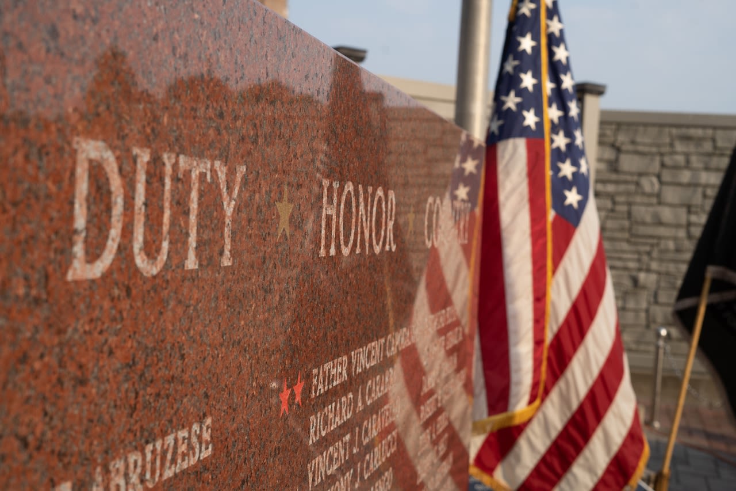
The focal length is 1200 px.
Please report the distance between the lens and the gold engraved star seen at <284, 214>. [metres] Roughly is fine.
1.6 m
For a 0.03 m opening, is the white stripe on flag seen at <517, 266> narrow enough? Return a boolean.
false
